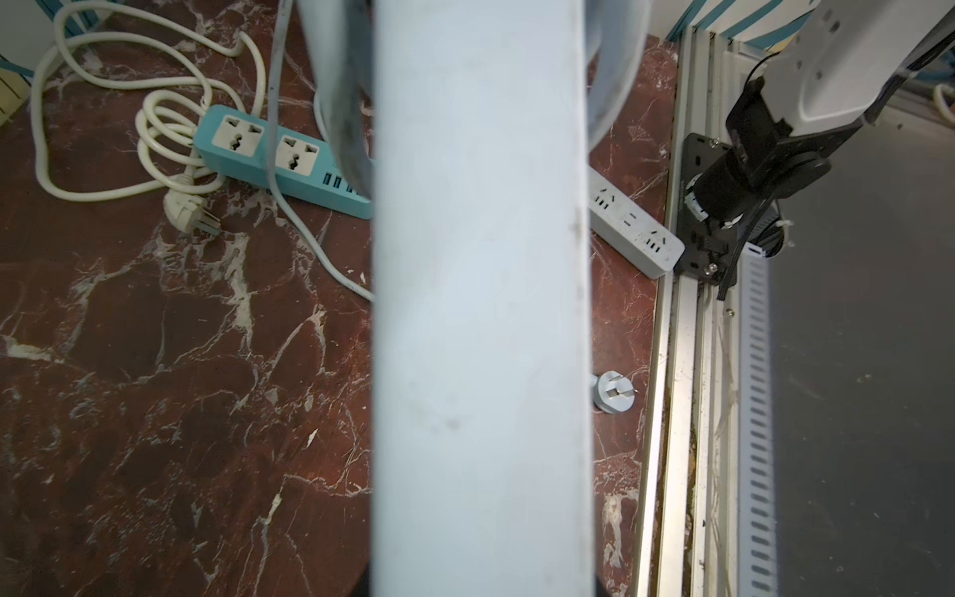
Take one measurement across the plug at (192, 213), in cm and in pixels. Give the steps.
Physical size ≈ 3.4 cm
Edge pixels: (187, 233), (197, 196)
Apparent size = √((197 - 187)² + (233 - 196)²) = 38 px
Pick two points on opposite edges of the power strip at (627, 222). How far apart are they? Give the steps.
Physical size ≈ 4.9 cm
Edge pixels: (610, 244), (639, 208)
Apparent size = √((639 - 610)² + (244 - 208)²) = 46 px
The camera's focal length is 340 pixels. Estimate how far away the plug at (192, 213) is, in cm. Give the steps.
Depth = focal length · physical size / apparent size = 340 · 3.4 / 38 = 30.4 cm
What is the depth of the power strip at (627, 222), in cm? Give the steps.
Depth = focal length · physical size / apparent size = 340 · 4.9 / 46 = 36.2 cm
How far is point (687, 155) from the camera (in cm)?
43.7
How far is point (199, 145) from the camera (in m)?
0.297
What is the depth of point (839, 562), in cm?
31.3
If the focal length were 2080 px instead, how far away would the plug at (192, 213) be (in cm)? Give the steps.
Depth = focal length · physical size / apparent size = 2080 · 3.4 / 38 = 186.1 cm
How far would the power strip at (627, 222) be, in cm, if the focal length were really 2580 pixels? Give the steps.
Depth = focal length · physical size / apparent size = 2580 · 4.9 / 46 = 274.8 cm
